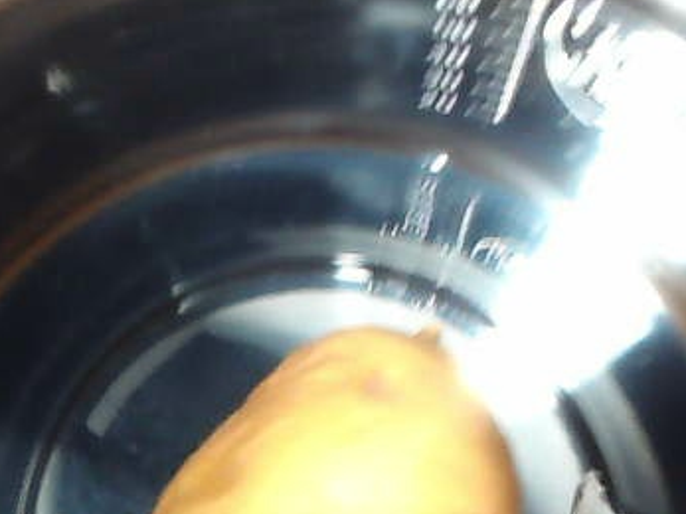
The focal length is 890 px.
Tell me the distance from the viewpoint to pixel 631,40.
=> 0.15 meters
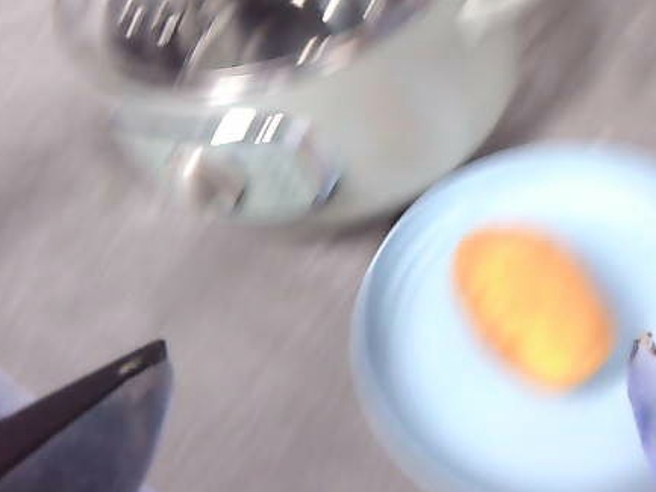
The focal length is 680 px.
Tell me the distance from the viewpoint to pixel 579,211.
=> 0.37 meters
